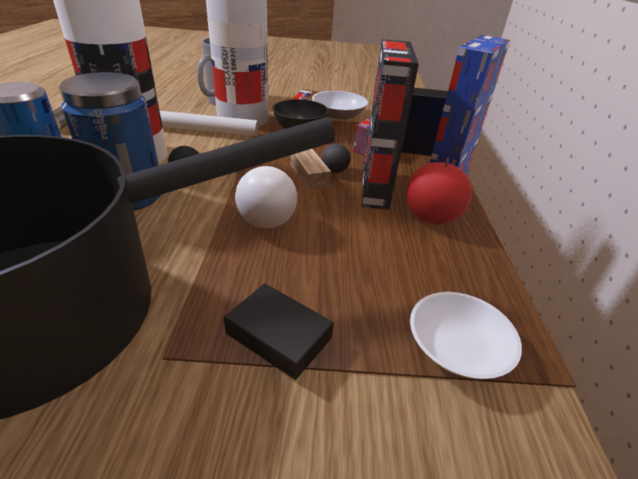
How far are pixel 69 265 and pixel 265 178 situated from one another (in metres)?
0.21

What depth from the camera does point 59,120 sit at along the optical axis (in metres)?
0.60

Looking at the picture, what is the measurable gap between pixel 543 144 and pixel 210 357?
3.012ft

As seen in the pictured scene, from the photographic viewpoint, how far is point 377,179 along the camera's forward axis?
0.47 metres

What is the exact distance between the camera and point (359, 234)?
0.45m

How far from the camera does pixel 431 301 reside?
1.146 feet

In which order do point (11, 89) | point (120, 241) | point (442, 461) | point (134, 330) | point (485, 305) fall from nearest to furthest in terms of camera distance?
point (442, 461) < point (120, 241) < point (134, 330) < point (485, 305) < point (11, 89)

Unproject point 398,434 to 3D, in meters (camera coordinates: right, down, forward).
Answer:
(0.054, 0.133, 0.273)

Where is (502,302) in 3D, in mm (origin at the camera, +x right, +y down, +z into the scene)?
(174, 59, 377)

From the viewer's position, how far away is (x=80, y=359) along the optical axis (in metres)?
0.28

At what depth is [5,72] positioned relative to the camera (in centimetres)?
82.3

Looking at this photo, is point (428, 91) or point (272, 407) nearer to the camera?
point (272, 407)

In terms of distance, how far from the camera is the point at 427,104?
1.890ft

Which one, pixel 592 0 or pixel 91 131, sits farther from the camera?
pixel 592 0

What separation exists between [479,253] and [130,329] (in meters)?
0.35

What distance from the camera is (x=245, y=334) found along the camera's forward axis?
1.012 feet

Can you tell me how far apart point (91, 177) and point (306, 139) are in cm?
19.8

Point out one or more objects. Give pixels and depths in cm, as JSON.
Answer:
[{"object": "ball", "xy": [265, 197], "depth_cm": 40.2}, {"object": "box", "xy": [388, 121], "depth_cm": 42.6}, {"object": "block", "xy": [311, 169], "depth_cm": 51.5}, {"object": "jar", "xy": [111, 119], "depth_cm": 39.1}]
